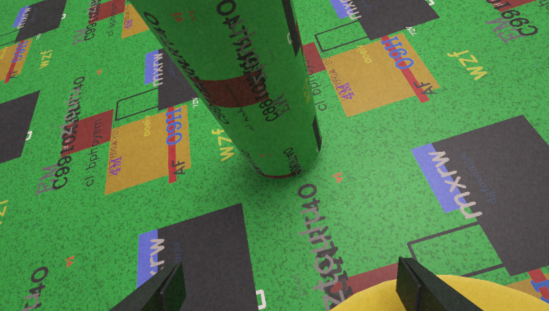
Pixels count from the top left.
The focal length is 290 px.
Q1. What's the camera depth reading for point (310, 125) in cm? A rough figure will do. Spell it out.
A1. fifteen centimetres

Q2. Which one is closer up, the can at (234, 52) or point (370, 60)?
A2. the can at (234, 52)

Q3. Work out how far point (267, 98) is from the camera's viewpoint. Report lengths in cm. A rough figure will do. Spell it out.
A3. twelve centimetres

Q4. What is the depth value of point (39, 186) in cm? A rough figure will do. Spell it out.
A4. twenty-four centimetres

